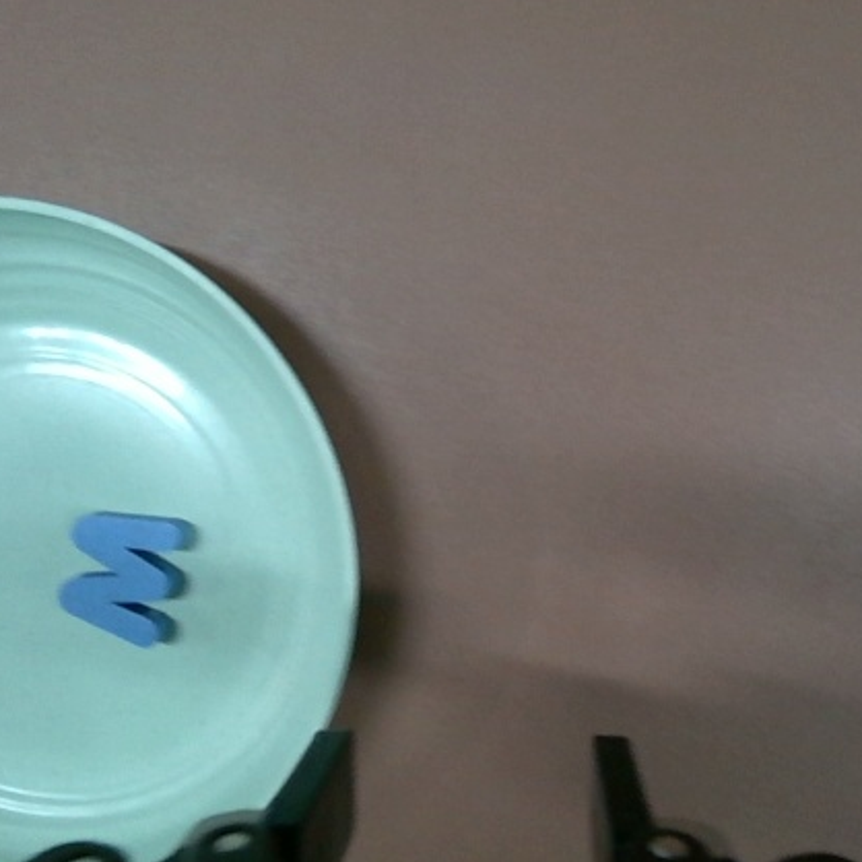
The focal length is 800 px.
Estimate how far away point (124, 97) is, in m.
0.229
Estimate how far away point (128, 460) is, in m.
0.235
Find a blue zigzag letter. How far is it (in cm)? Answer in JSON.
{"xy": [112, 597], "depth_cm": 23.7}
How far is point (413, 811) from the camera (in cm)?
25.1
